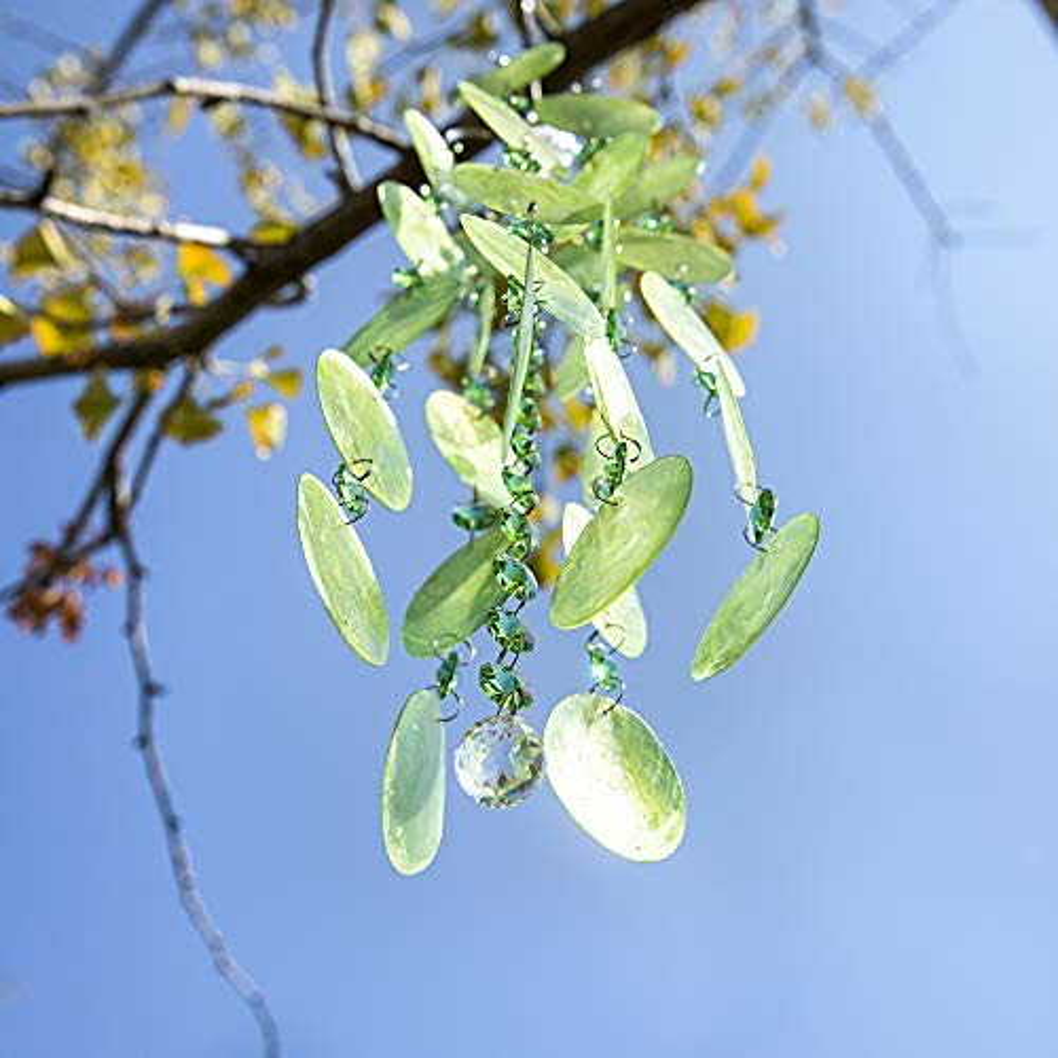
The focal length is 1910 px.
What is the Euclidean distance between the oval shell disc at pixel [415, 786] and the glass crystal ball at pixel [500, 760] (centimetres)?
3.6

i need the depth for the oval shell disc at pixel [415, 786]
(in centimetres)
54.0

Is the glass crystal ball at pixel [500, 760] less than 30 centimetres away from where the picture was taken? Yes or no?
No.

